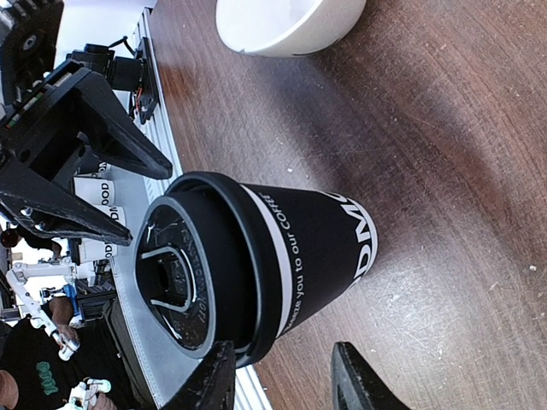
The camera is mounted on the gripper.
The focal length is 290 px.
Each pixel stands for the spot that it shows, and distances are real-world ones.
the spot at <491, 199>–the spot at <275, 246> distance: 11.7 cm
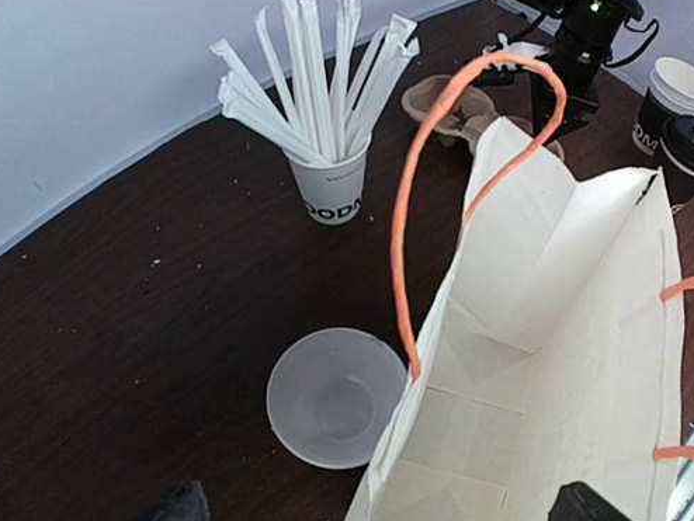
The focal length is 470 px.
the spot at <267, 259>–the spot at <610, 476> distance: 40.6 cm
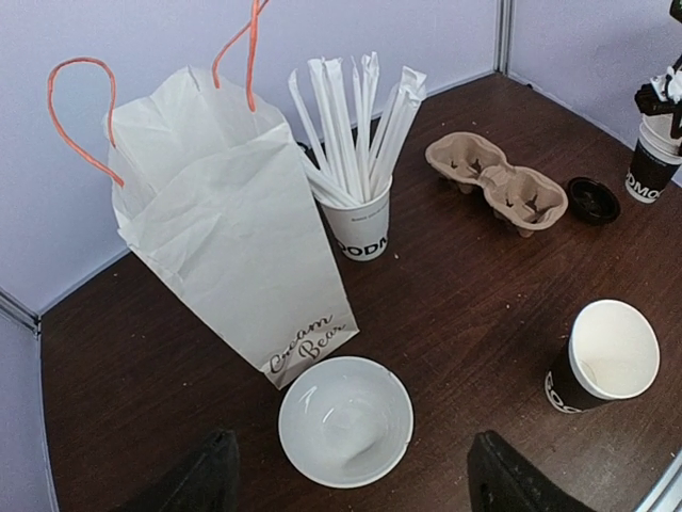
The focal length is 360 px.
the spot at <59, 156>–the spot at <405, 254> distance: 52.9 cm
